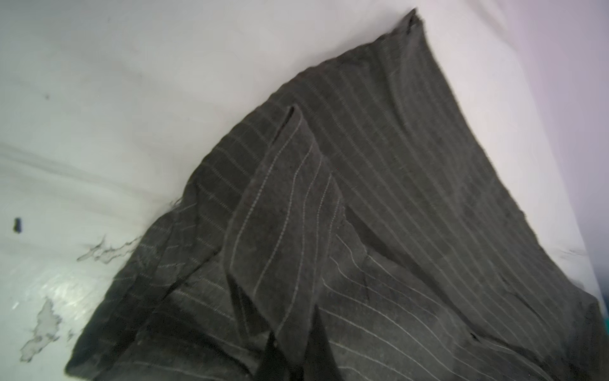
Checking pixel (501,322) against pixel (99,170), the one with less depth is pixel (99,170).
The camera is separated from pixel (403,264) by 18.8 cm.
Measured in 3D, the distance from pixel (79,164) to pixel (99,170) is 0.8 cm.
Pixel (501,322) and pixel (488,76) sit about 26.4 cm from each other.
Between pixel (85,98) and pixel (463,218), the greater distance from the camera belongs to pixel (463,218).
